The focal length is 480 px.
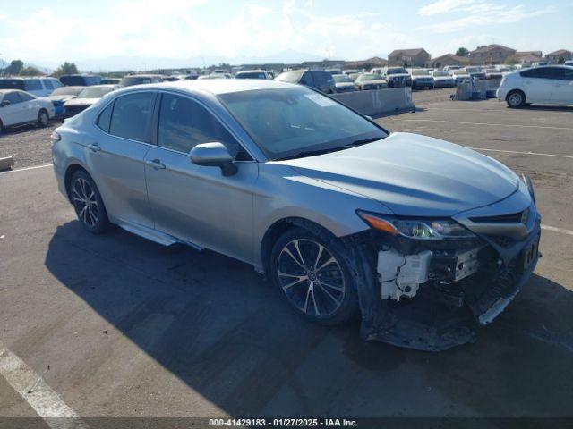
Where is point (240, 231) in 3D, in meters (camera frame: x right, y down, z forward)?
(-0.37, 0.13, 3.83)

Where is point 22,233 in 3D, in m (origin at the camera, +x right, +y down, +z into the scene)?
(-3.23, 0.24, 5.81)

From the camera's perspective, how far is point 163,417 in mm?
2750

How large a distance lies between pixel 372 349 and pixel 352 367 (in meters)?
0.24

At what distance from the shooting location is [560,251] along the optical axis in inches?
182

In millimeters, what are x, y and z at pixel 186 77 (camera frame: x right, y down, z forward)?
(-7086, -9755, 33719)

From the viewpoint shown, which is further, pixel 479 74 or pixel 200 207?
pixel 479 74

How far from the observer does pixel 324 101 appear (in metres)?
4.77

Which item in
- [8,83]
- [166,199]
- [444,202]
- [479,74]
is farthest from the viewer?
[479,74]

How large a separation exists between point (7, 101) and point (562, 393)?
59.6 ft

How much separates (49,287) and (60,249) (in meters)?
0.96

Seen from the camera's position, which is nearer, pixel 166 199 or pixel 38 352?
pixel 38 352

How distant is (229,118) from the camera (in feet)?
12.7

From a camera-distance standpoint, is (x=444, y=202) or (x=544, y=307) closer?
(x=444, y=202)

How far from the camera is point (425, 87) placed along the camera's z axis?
33.5 metres

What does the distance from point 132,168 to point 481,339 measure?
11.2 ft

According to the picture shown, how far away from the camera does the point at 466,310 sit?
11.0ft

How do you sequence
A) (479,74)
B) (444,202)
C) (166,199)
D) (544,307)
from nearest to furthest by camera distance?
(444,202) → (544,307) → (166,199) → (479,74)

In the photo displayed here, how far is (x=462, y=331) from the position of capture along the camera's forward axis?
3205mm

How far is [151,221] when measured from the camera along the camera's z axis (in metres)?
4.68

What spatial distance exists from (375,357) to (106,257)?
3119 mm

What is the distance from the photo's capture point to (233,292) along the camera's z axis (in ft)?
13.5

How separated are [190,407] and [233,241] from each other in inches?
57.6
